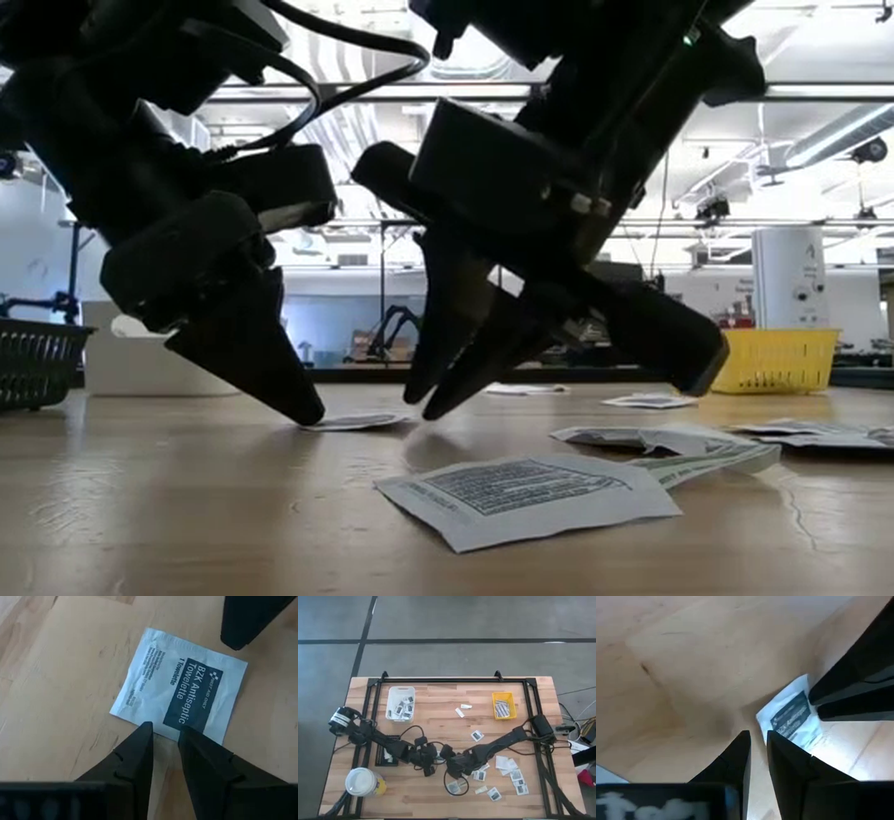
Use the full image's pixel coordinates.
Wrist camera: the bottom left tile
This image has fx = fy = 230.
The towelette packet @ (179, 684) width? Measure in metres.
Something like 0.052m.
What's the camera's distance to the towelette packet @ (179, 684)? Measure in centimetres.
The towelette packet @ (179, 684) sits about 10.7cm away.
